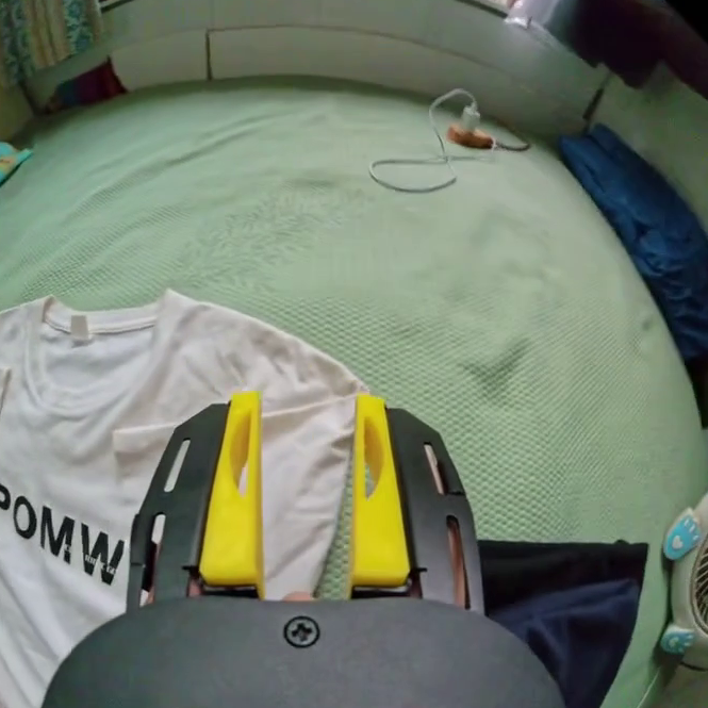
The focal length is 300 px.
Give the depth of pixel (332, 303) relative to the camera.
About 27.1 cm.
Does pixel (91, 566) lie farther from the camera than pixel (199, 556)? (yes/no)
Yes.
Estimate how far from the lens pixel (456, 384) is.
About 25.1 cm.
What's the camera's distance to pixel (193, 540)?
About 5.3 cm.
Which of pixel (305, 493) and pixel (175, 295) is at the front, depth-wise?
Pixel (305, 493).
